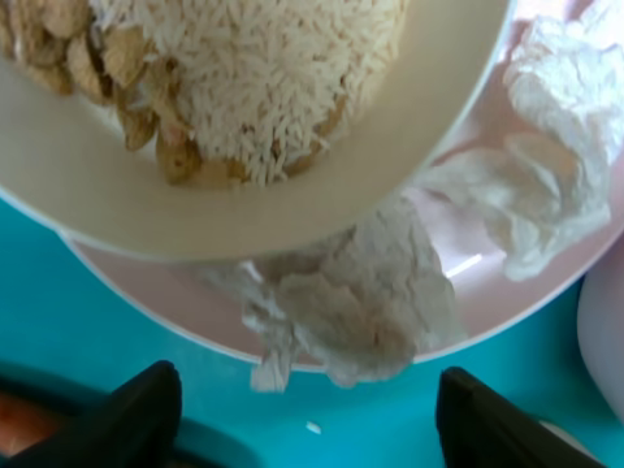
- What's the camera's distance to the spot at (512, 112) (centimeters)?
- It's roughly 11.9 cm from the lens.
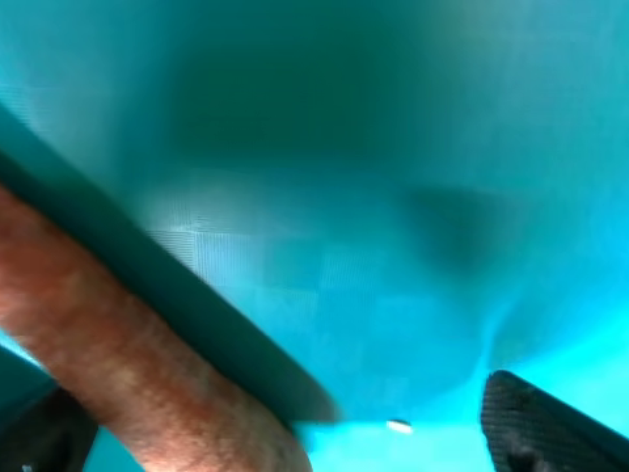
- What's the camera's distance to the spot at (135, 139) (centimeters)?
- It's roughly 7.0 cm from the lens.
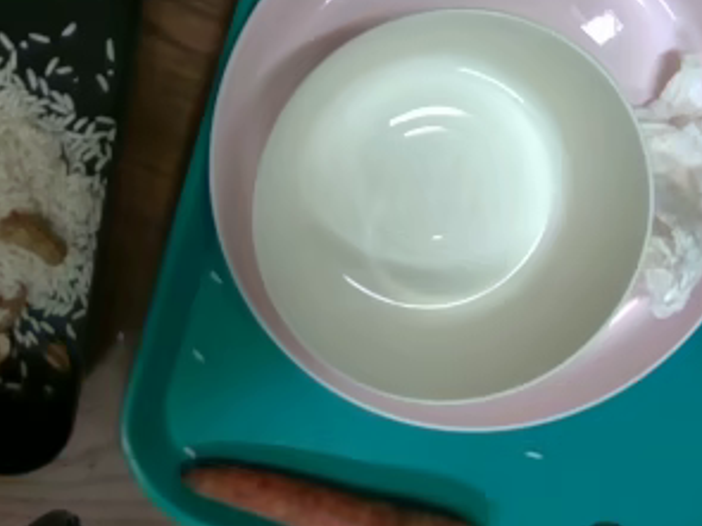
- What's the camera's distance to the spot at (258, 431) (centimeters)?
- It's roughly 30.1 cm from the lens.
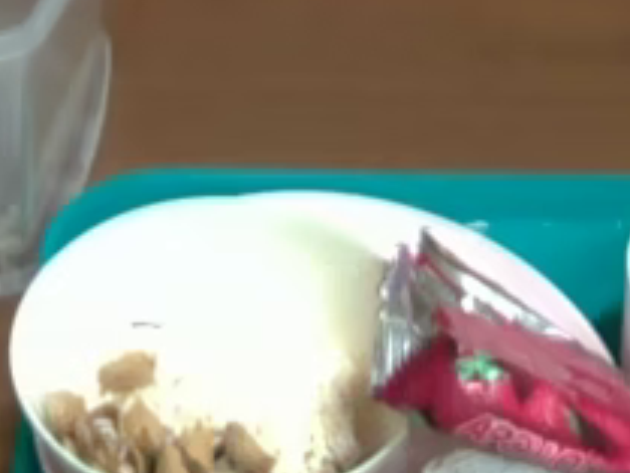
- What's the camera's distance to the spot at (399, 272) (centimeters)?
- It's roughly 27.4 cm from the lens.
